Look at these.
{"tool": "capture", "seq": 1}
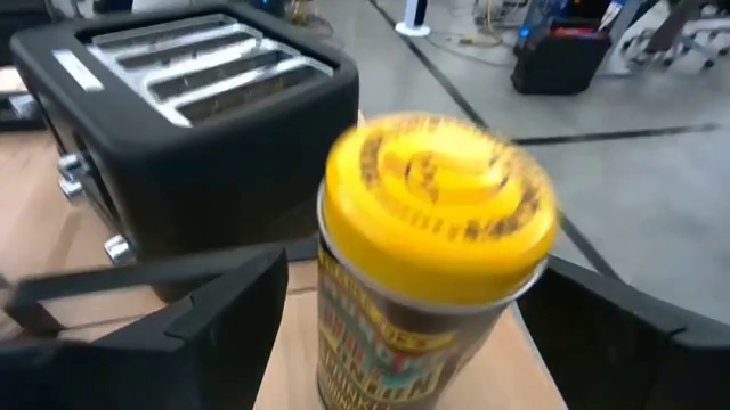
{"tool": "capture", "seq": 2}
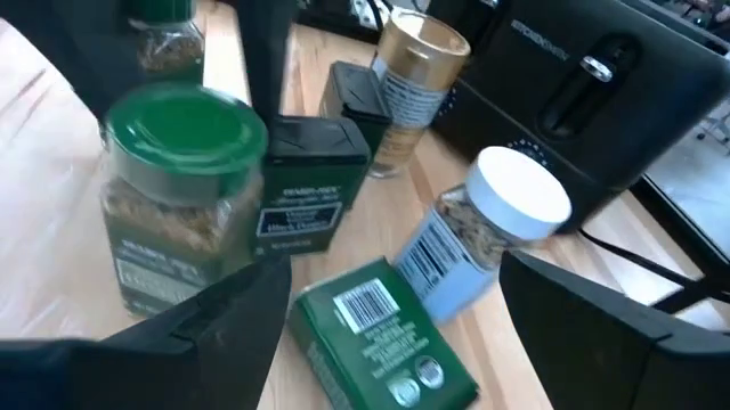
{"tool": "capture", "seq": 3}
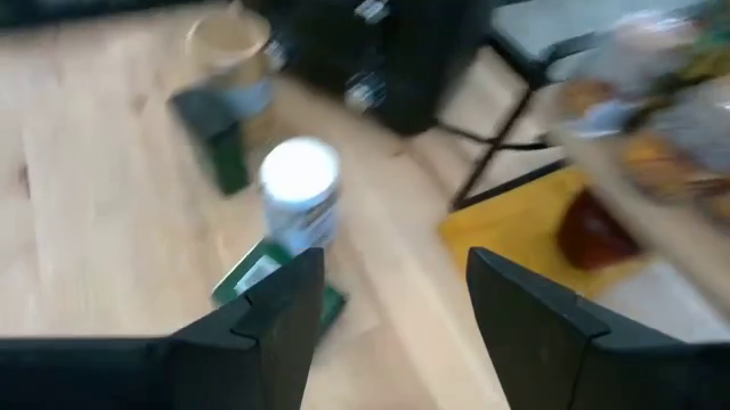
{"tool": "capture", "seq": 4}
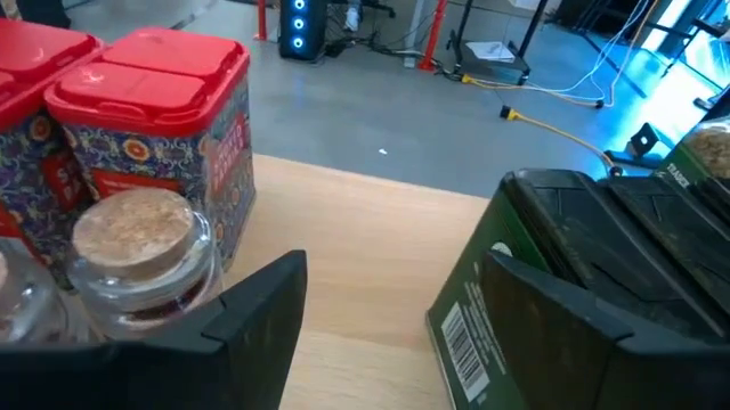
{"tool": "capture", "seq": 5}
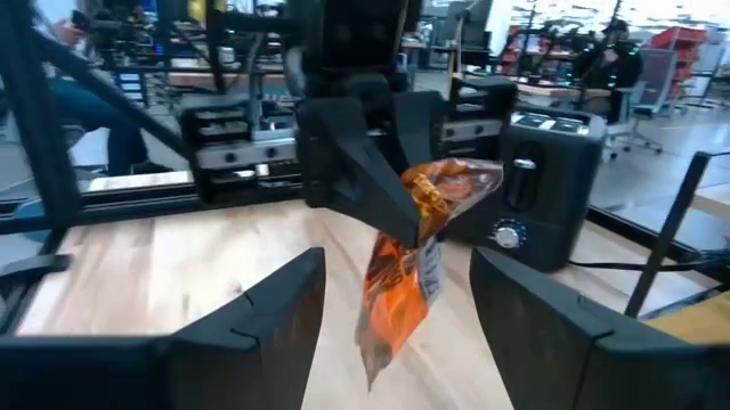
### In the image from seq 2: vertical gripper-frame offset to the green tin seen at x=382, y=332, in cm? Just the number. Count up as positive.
-5.9

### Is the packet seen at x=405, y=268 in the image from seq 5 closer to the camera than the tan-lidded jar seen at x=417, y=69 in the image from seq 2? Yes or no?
yes

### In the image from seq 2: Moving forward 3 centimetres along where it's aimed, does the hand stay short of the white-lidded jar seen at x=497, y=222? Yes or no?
yes

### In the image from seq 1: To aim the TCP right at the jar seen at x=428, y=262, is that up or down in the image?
up

